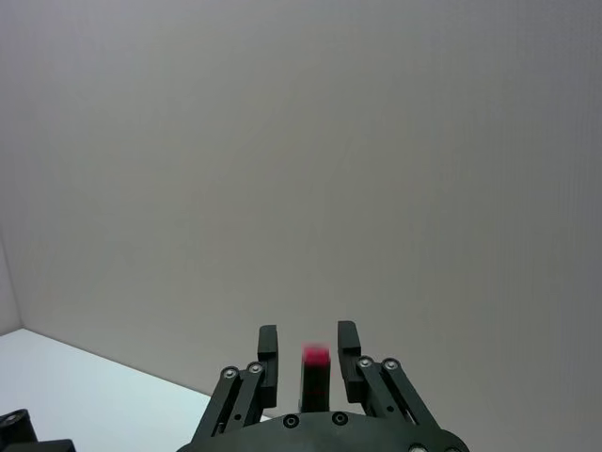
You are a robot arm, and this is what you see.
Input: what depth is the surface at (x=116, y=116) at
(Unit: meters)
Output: 0.446 meters
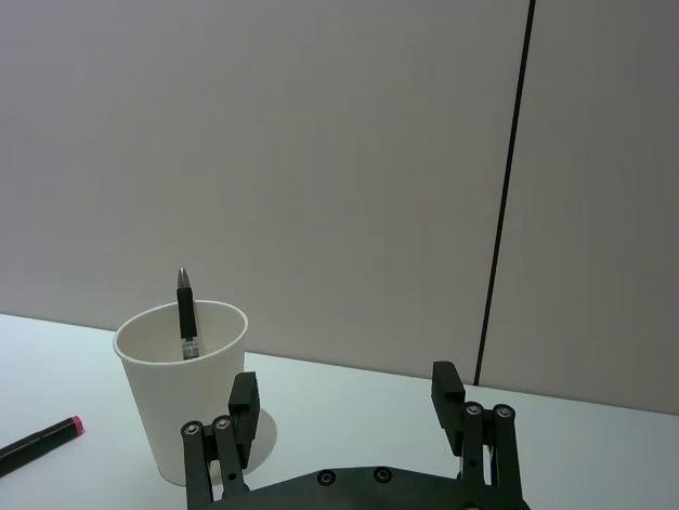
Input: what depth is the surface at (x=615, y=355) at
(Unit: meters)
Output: 0.389 meters
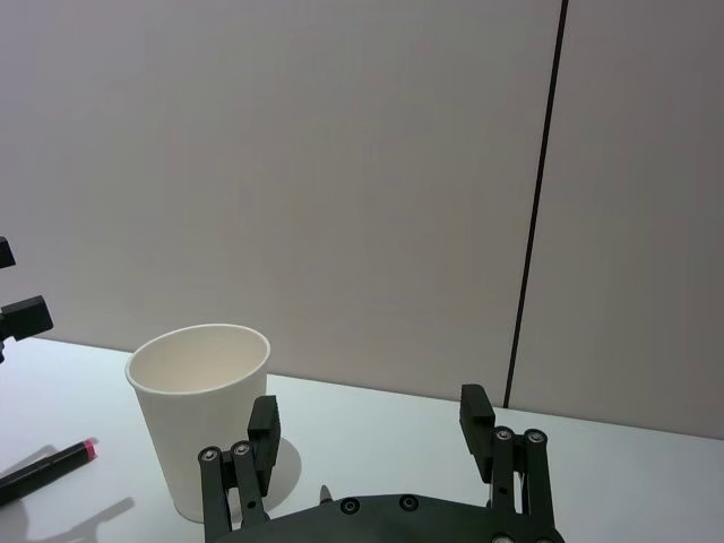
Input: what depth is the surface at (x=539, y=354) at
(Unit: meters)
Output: 0.406 meters
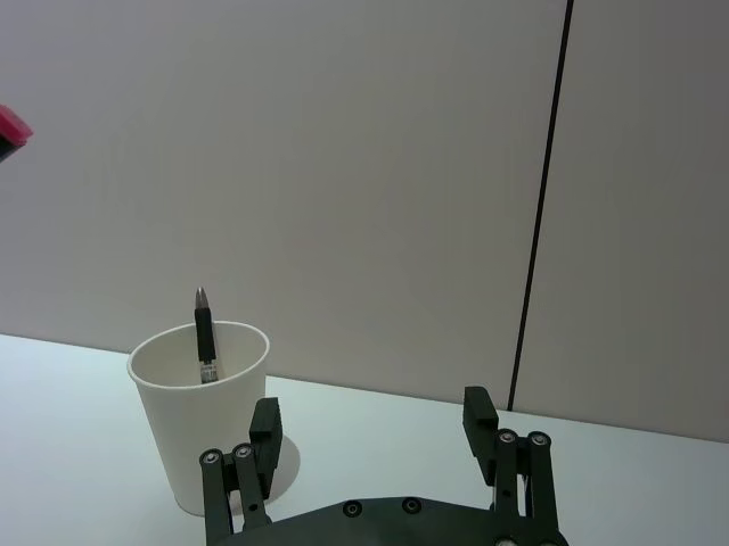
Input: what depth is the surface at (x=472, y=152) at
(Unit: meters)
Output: 0.360 meters
